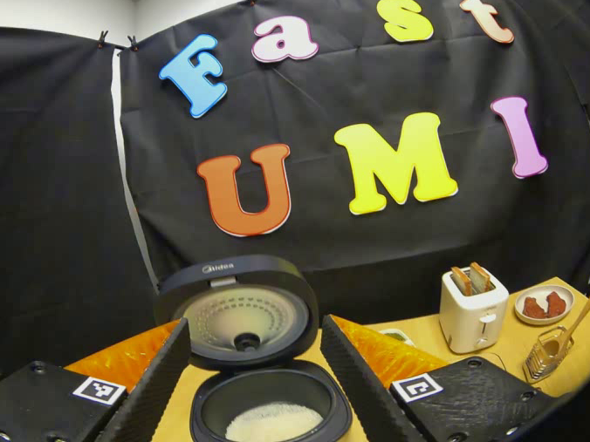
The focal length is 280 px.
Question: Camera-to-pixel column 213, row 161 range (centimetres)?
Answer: 87.3 cm

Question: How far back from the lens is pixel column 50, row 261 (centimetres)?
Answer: 58.8 cm

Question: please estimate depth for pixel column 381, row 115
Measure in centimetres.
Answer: 74.5 cm

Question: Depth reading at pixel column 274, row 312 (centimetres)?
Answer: 35.5 cm

